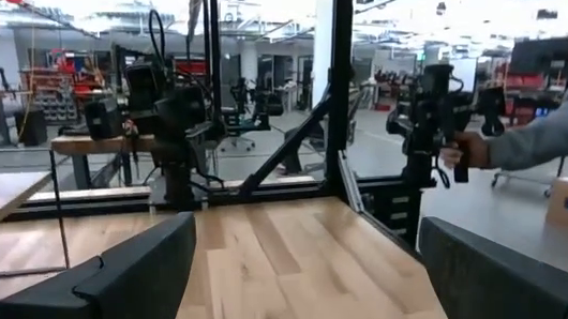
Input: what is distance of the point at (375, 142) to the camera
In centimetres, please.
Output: Depth: 499.6 cm.
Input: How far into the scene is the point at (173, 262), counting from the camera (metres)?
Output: Roughly 0.088 m from the viewpoint.
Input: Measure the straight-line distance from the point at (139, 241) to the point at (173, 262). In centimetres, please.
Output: Around 1.1 cm, point to point.
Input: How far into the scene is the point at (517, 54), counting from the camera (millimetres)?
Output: It's roughly 3618 mm from the lens.
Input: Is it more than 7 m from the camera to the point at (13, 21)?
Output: No.
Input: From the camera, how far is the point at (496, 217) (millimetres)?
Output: Estimated at 2907 mm.
